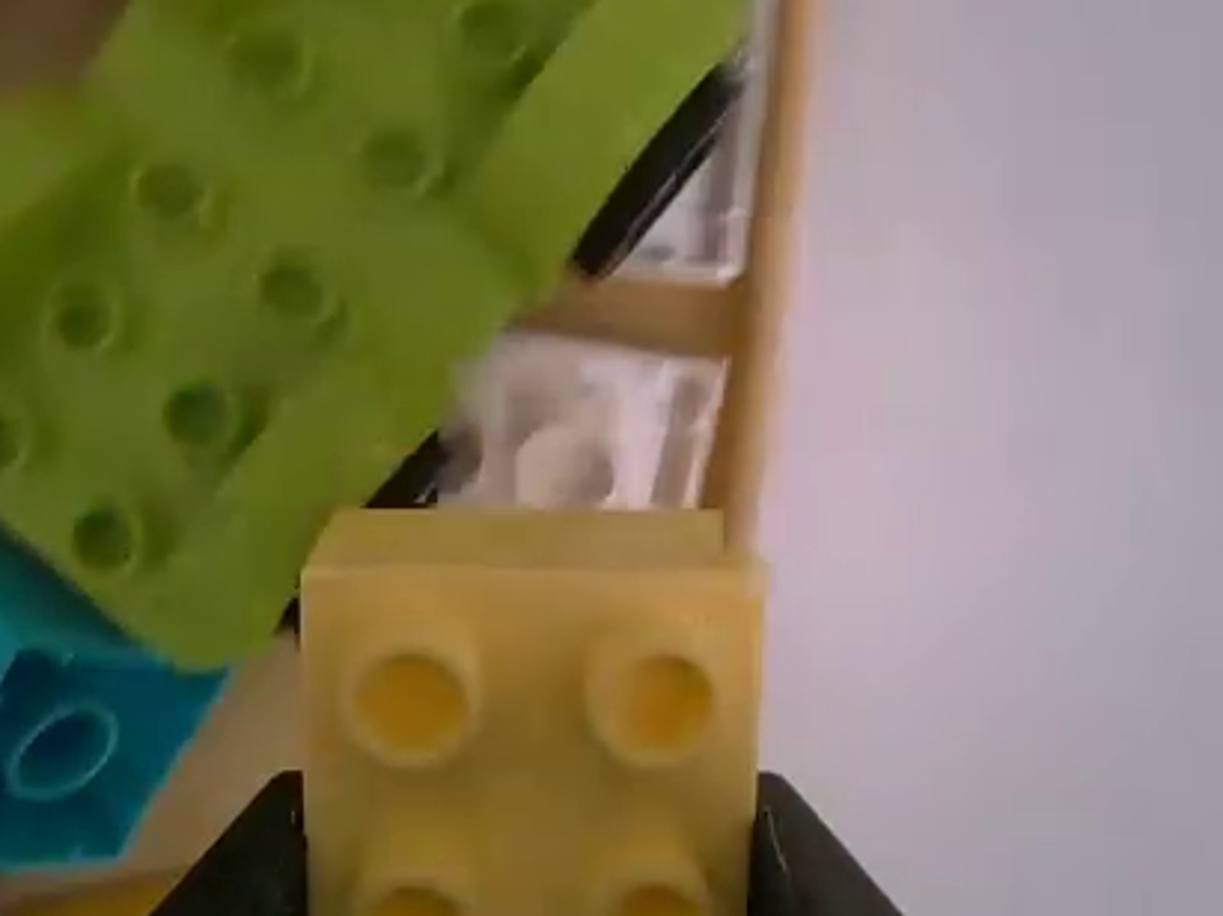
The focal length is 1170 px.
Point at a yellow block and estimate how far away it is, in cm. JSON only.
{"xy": [537, 792], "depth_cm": 8.5}
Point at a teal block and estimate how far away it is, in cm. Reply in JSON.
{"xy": [13, 721], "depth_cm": 13.1}
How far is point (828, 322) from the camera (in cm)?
15.4
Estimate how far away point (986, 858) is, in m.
0.170
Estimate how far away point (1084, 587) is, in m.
0.163
